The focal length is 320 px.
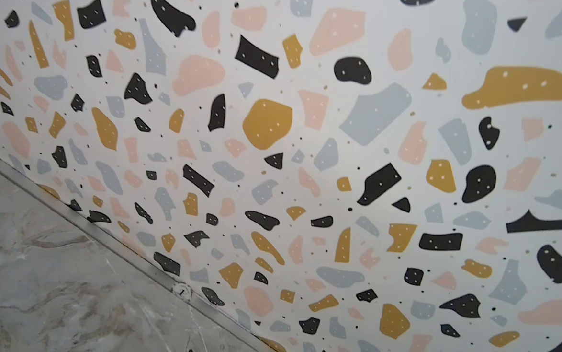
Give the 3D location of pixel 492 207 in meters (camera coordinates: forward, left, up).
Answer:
(0.379, -0.223, -0.033)

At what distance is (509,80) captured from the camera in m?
0.329

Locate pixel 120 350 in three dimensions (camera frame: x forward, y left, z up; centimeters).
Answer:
(42.5, 23.2, -23.6)

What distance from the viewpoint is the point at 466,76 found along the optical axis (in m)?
0.335

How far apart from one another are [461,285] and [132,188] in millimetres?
485

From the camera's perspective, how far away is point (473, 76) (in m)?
0.334

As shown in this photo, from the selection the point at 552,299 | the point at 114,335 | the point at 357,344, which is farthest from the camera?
the point at 357,344

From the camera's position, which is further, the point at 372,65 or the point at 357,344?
the point at 357,344

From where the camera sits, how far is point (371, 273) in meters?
0.456

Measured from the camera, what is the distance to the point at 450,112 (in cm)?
35.1

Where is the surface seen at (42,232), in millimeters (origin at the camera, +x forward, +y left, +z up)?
(481, 394, -87)

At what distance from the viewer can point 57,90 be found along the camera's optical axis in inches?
17.78

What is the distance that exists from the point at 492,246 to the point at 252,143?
0.299 m

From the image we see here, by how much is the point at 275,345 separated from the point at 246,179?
0.317 m

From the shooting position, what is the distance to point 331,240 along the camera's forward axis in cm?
45.0

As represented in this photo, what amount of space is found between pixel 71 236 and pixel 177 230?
184 millimetres

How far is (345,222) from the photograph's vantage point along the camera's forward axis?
0.433 m

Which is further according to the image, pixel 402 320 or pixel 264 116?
pixel 402 320

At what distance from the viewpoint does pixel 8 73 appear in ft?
1.502

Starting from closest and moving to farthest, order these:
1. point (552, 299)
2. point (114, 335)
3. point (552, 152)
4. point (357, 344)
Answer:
point (552, 152)
point (552, 299)
point (114, 335)
point (357, 344)

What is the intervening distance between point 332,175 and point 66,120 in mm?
410

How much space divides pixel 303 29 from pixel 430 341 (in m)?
0.430

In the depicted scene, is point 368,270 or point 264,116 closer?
point 264,116
